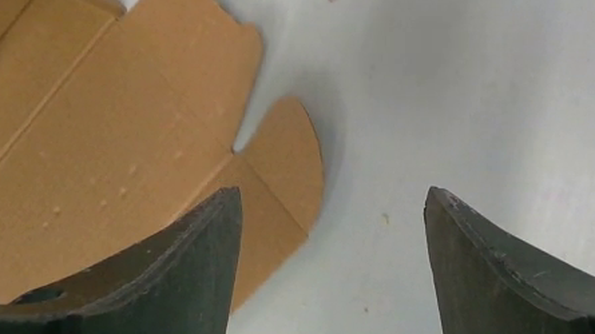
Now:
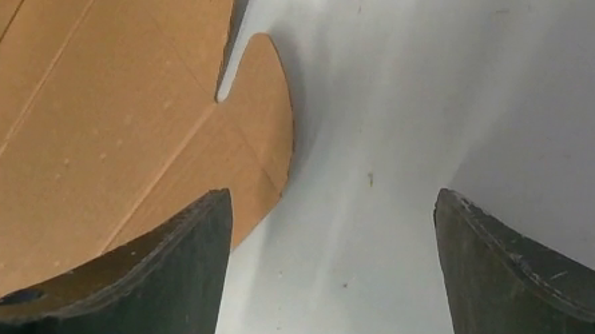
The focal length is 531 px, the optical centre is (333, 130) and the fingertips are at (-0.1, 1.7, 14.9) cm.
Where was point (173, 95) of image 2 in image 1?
[185, 146]
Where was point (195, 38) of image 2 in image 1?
[211, 94]
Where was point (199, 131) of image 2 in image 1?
[215, 179]
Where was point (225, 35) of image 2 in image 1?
[246, 94]
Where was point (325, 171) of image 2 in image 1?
[346, 213]
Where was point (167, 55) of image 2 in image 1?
[178, 109]
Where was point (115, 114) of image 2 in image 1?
[117, 163]
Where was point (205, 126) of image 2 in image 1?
[221, 174]
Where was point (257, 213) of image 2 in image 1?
[283, 251]
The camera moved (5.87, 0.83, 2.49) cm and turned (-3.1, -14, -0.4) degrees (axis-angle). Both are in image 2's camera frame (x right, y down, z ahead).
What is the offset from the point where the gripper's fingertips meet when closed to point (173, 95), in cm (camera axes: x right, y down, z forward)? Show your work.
Same point in image 1: (185, 146)
Lens distortion: small
Without the rotation = (185, 146) rotated by (3.1, 14, 0.4) degrees = (318, 117)
Shift in x = 318 - 173 = 145 px
Pixels from centre = 318 - 333 = -15 px
Depth = (focal length * move right - pixels from centre * move ahead) / shift = (531 * 5.87 - (-15) * 2.49) / 145 = (3116.97 - (-37.35)) / 145 = 3154.32 / 145 = 21.8 cm
Right of the camera = (x - centre x) * depth / focal length = (173 - 333) * 21.8 / 531 = -6.6 cm
Down from the camera = (y - centre y) * depth / focal length = (95 - 130) * 21.8 / 531 = -1.4 cm
Offset = (right, down, depth) - fingertips = (-6.6, -1.4, 21.8) - (-0.1, 1.7, 14.9) = (-6.5, -3.1, 6.9) cm
If I closed now, would that point be between the fingertips? no
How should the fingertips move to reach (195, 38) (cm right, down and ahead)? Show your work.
Same point in image 1: (211, 94)
Lens distortion: small
Without the rotation = (211, 94) rotated by (3.1, 14, 0.4) degrees = (343, 66)
Shift in x = 343 - 195 = 148 px
Pixels from centre = 343 - 333 = 10 px
Depth = (focal length * move right - pixels from centre * move ahead) / shift = (531 * 5.87 - 10 * 2.49) / 148 = (3116.97 - 24.9) / 148 = 3092.07 / 148 = 20.9 cm
Right of the camera = (x - centre x) * depth / focal length = (195 - 333) * 20.9 / 531 = -5.4 cm
Down from the camera = (y - centre y) * depth / focal length = (38 - 130) * 20.9 / 531 = -3.6 cm
Offset = (right, down, depth) - fingertips = (-5.4, -3.6, 20.9) - (-0.1, 1.7, 14.9) = (-5.3, -5.3, 6.0) cm
If I closed now, would that point be between the fingertips? no
